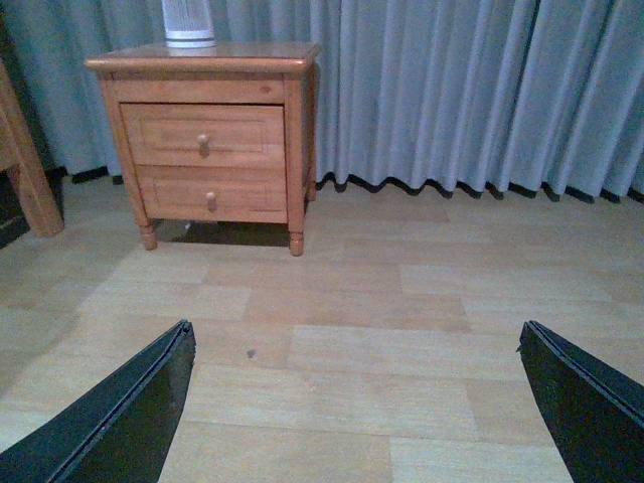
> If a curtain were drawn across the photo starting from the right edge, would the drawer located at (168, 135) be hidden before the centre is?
no
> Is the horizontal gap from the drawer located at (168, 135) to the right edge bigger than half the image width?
yes
